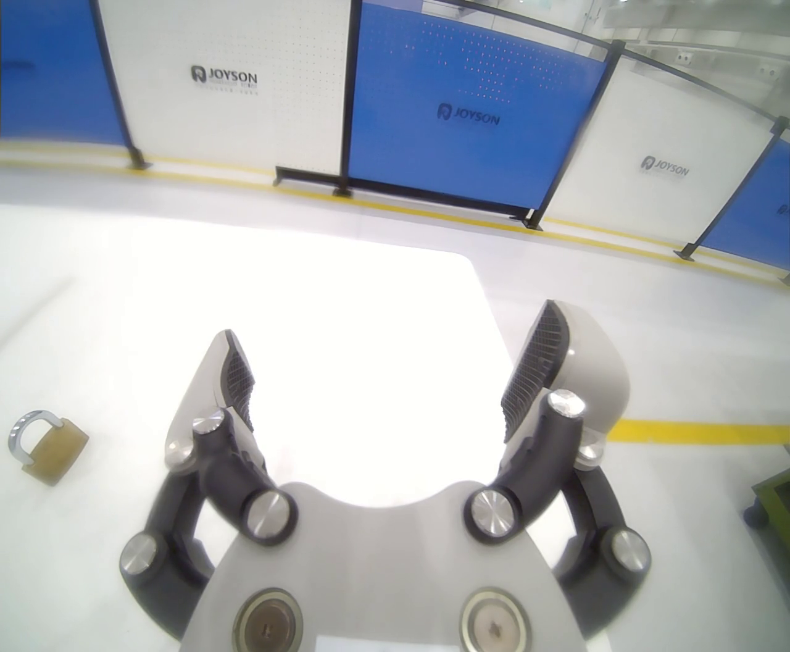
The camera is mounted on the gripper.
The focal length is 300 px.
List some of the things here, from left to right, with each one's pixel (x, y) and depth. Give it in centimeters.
white partition panel: [257, 84], 167.4 cm
blue partition panel: [449, 107], 176.2 cm
white partition panel: [661, 153], 191.9 cm

